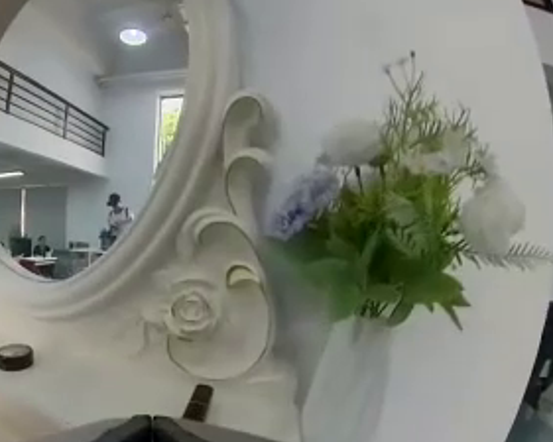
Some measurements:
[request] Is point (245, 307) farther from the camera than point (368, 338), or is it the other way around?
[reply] Point (245, 307).
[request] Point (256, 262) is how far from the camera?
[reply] 0.304 m.
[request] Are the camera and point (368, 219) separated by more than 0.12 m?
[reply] Yes.
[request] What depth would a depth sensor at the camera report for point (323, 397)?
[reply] 0.261 m.
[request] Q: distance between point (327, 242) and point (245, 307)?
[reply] 0.105 m.
